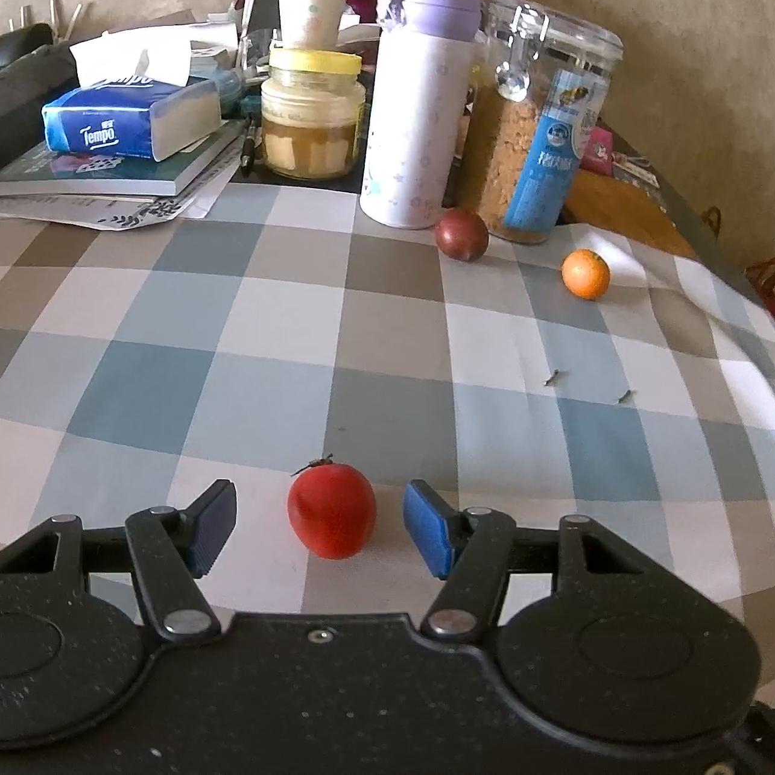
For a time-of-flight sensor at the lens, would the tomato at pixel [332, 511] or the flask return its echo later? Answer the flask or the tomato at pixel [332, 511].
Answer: the flask
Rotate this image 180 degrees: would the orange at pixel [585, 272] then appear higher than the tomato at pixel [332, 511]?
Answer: no
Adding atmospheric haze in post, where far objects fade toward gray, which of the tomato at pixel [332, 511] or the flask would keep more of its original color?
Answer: the tomato
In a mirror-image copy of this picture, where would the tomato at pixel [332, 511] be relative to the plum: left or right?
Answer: right
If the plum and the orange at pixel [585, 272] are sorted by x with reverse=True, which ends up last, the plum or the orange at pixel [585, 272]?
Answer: the plum
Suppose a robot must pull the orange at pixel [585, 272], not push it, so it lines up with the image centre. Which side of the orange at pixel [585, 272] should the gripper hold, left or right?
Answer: left
